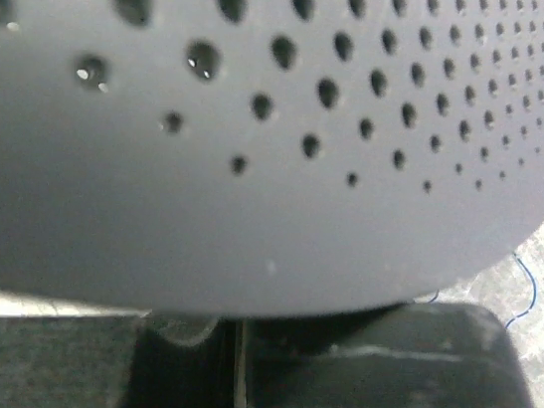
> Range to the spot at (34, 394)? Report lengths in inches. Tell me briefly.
1.2 inches, roughly.
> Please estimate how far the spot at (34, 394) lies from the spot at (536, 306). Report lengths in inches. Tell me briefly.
Close to 17.5 inches.
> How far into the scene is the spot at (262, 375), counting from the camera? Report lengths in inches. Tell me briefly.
The depth is 1.2 inches.
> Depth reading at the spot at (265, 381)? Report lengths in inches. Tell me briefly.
It's 1.2 inches away.
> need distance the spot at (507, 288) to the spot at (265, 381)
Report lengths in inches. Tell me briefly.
Best guess: 16.3 inches.
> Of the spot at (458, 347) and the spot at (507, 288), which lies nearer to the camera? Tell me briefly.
the spot at (458, 347)
